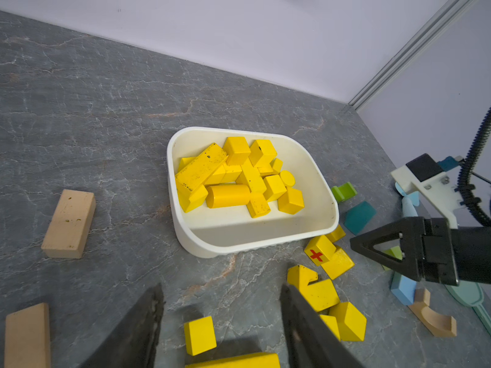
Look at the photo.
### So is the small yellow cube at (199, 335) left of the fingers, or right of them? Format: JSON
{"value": "left"}

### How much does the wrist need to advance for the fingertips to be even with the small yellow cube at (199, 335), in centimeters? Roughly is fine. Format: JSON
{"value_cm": 5}

